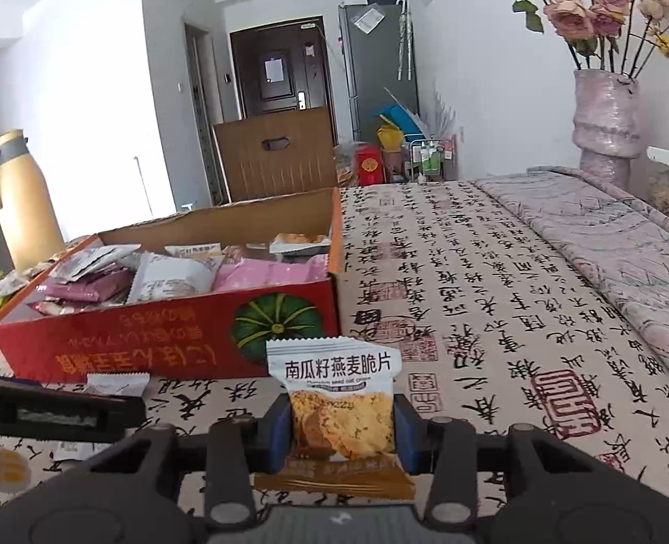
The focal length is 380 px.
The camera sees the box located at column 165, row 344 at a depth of 0.23 metres.
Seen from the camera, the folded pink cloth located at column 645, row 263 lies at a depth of 0.31 metres.
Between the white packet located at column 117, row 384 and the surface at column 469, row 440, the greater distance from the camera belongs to the white packet located at column 117, row 384.
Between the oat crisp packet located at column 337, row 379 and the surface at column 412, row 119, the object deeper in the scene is the surface at column 412, row 119.
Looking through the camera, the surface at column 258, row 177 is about 1.22 metres away.
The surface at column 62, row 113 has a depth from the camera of 2.34 metres.
